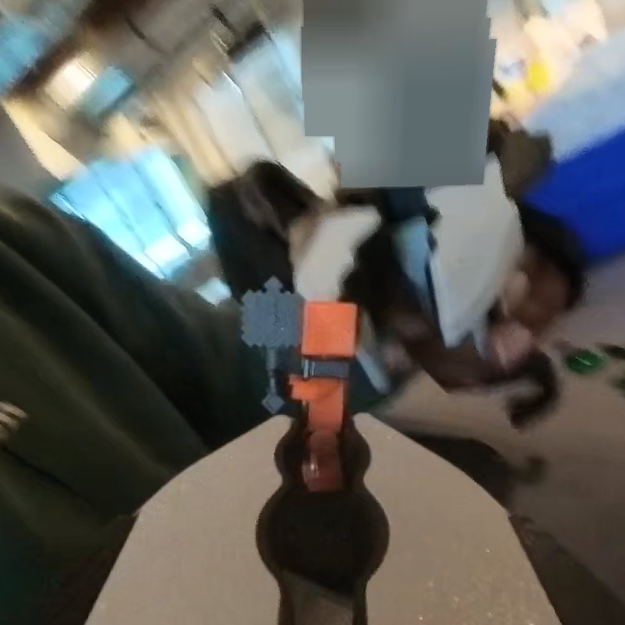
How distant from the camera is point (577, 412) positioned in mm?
345

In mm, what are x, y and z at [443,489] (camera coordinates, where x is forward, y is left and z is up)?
(96, -23, -32)

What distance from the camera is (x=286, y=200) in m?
1.696

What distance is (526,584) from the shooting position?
74 millimetres

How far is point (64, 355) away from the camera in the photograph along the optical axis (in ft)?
1.199

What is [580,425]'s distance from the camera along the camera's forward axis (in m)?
0.328

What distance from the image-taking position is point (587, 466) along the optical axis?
0.288 m

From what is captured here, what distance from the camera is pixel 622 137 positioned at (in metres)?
0.542

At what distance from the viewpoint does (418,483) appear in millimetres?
97

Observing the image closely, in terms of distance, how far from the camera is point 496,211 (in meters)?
0.187
